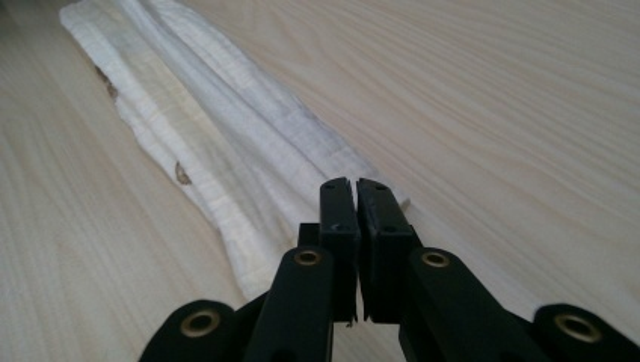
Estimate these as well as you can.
farthest of the spot at pixel [361, 257] and the spot at pixel [248, 245] - the spot at pixel [248, 245]
the spot at pixel [535, 248] z distance from camera - 15 cm
range to the spot at pixel [538, 74] - 20 cm
the spot at pixel [210, 266] camera range - 15 cm
